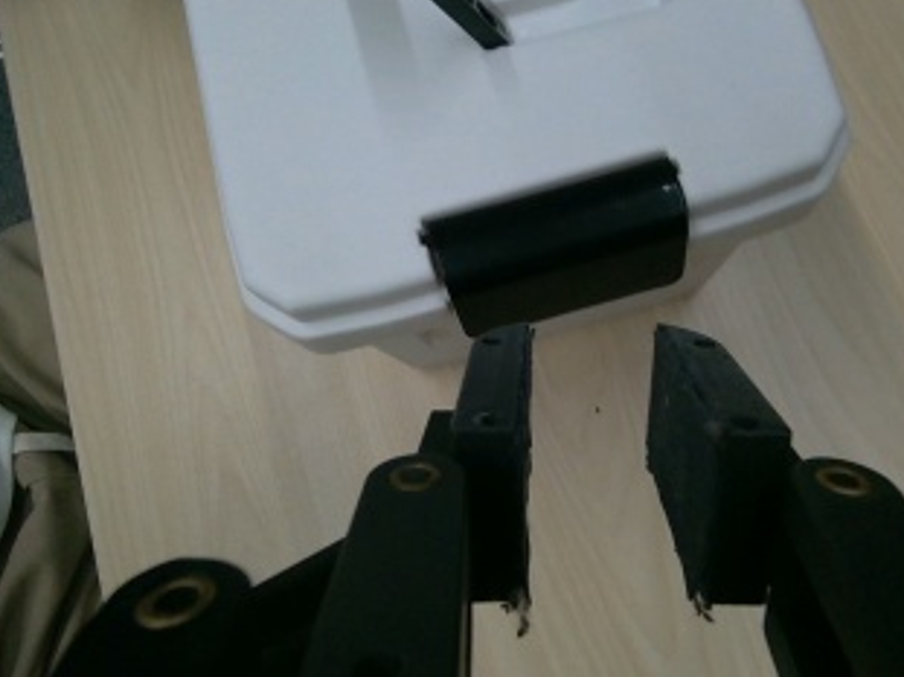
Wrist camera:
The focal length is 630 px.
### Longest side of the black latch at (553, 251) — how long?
6.7cm

